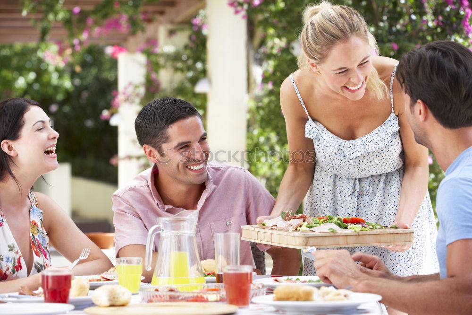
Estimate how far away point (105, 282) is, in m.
4.507
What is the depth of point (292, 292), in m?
4.160
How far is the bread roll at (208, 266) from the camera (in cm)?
463.5
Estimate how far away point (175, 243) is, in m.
4.423
